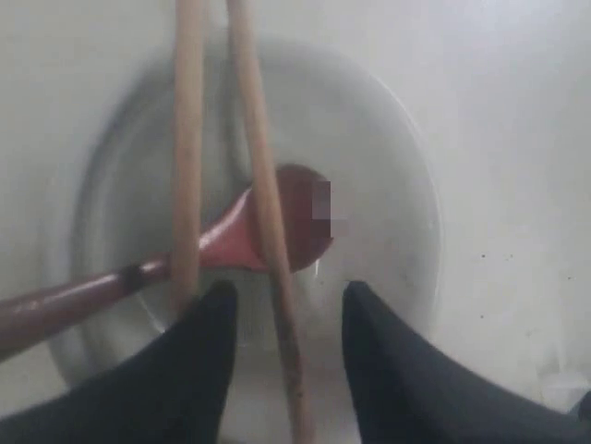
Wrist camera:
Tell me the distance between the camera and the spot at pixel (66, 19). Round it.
16 cm.

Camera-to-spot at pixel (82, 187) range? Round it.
16 cm.

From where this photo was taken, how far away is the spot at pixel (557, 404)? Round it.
28 cm.

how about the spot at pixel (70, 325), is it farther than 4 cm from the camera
Yep.

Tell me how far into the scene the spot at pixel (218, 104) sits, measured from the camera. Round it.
17 cm.

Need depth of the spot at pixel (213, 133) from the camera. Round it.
17 cm.

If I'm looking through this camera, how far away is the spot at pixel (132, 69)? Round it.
16 cm.

